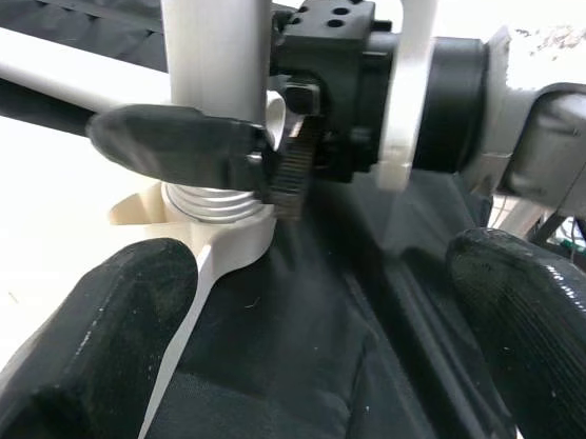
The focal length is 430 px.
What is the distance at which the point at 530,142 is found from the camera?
132mm

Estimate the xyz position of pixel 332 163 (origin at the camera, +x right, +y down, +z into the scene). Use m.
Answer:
(0.015, -0.021, 0.163)

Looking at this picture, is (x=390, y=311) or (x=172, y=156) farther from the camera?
(x=390, y=311)

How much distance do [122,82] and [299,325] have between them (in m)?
0.177

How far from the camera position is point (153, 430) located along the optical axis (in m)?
0.160

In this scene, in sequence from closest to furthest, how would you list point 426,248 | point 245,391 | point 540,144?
1. point 540,144
2. point 245,391
3. point 426,248

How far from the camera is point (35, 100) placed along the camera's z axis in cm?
27.0

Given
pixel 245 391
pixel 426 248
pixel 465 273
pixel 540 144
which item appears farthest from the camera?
pixel 426 248

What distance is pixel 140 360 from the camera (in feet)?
0.235

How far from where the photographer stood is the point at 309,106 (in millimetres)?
148

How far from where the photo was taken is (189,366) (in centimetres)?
18.1

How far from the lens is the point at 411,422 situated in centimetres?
18.2

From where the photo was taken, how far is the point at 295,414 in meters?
0.177

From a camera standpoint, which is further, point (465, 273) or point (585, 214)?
point (585, 214)

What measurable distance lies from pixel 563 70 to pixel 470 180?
4.4cm

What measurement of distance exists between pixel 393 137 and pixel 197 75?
0.220 feet

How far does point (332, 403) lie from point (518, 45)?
14.9 cm

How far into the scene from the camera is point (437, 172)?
159 mm

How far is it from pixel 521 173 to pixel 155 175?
0.398 feet

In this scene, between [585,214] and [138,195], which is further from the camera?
[138,195]

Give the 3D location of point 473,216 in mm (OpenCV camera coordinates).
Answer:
(106, -2, 254)

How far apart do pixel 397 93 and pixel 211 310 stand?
128 millimetres

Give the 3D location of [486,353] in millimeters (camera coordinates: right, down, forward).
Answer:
(38, 26, 85)
